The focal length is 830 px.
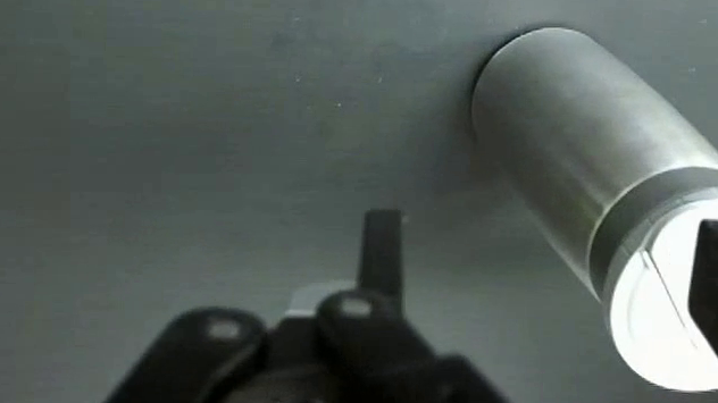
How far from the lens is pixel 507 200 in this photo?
0.555m

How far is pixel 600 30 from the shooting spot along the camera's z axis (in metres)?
0.507

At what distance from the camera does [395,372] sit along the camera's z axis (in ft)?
0.335

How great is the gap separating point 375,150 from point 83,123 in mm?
177

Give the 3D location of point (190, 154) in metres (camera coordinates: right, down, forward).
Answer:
(-0.104, -0.029, 0.520)

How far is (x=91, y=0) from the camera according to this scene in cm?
47.3

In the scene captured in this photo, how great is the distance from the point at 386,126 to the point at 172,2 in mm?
148

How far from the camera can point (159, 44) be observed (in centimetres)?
48.8

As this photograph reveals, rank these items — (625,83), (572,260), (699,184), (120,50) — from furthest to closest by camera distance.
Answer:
(120,50) > (625,83) > (572,260) > (699,184)

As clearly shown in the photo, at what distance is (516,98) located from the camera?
45.3 cm

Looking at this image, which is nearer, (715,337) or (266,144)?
(715,337)

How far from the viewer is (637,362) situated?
0.325 m

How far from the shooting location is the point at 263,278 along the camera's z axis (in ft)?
1.852

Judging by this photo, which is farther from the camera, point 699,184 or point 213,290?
point 213,290

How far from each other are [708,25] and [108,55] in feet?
1.205

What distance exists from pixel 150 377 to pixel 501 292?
0.498 metres

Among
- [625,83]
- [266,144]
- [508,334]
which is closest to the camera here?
[625,83]

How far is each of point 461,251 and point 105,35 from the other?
10.48 inches

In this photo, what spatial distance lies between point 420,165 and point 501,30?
0.330 feet

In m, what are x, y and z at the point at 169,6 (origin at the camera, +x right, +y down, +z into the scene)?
(-0.108, -0.112, 0.478)

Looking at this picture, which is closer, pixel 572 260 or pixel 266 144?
pixel 572 260

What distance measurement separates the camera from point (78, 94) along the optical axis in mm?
497

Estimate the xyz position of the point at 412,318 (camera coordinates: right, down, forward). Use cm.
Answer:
(3.9, 8.2, 59.0)
